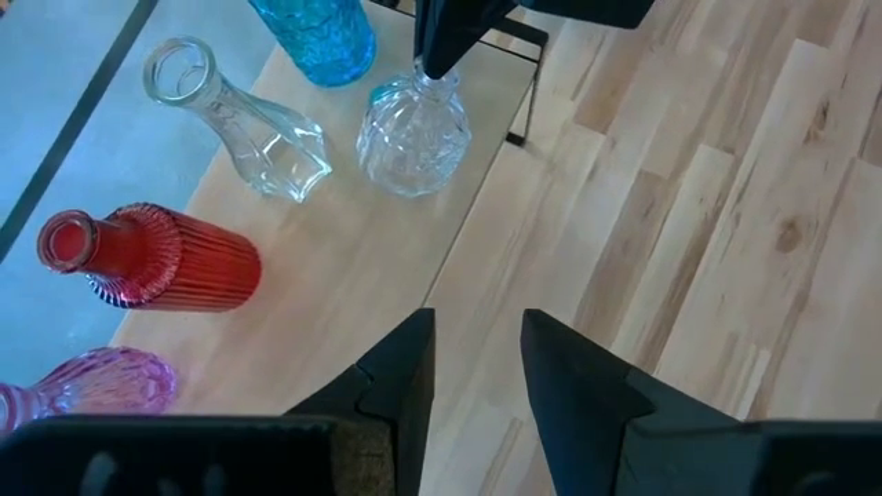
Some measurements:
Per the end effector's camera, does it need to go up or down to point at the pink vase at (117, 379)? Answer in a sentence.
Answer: Move the hand down.
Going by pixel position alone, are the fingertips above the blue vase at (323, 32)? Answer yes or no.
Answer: No.
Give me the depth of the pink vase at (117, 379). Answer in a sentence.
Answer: The camera is 26.4 centimetres from the pink vase at (117, 379).
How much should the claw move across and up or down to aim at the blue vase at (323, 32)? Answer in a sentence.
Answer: That's 8.8 centimetres to the left and 9.1 centimetres up.
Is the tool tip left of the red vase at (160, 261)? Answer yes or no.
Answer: No.
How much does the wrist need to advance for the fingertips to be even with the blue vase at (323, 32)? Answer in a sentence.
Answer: I'd say 21.7 centimetres.
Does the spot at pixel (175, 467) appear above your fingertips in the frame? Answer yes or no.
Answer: No.
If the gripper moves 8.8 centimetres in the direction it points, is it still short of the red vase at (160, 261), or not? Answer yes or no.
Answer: Yes.
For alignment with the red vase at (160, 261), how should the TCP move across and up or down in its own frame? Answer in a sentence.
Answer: The alignment correction needed for the red vase at (160, 261) in the gripper's own frame is 16.0 centimetres to the left and 2.9 centimetres down.
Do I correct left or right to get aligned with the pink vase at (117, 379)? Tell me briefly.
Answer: Going by the photo, left.
